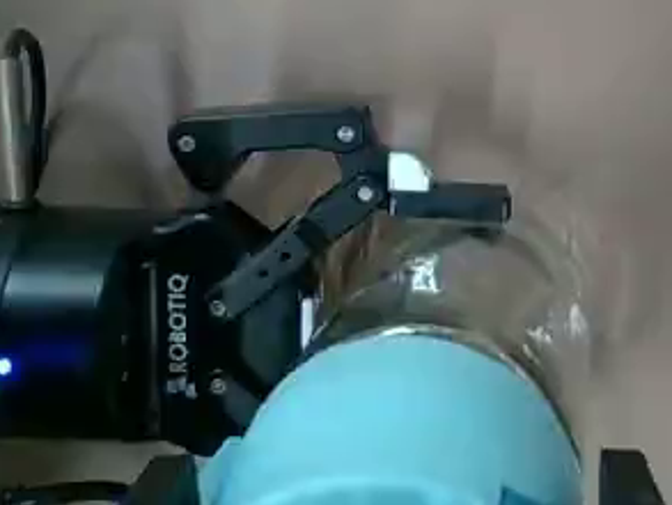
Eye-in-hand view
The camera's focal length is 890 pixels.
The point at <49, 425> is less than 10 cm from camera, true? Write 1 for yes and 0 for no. 0
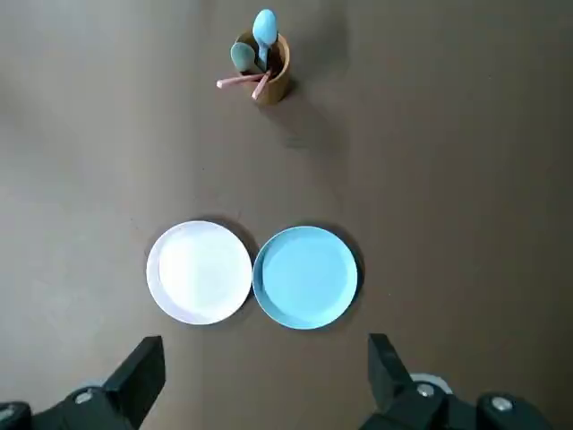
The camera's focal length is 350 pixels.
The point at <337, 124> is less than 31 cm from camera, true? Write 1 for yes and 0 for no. 0
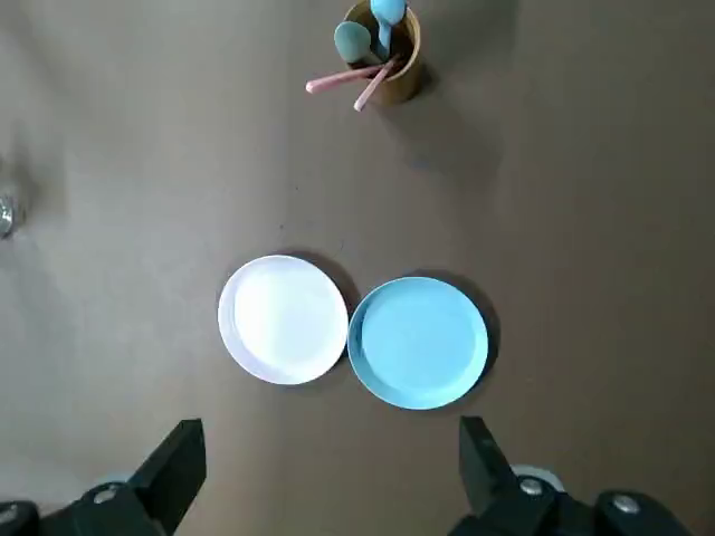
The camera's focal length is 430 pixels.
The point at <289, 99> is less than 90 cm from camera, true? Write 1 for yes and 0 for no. 1
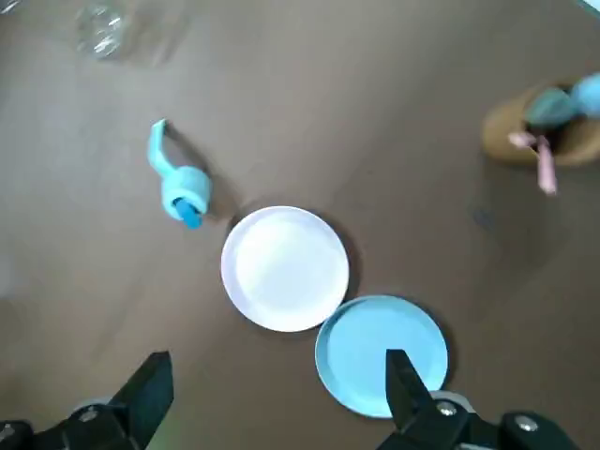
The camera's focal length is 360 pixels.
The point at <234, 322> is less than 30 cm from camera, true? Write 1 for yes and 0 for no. 0
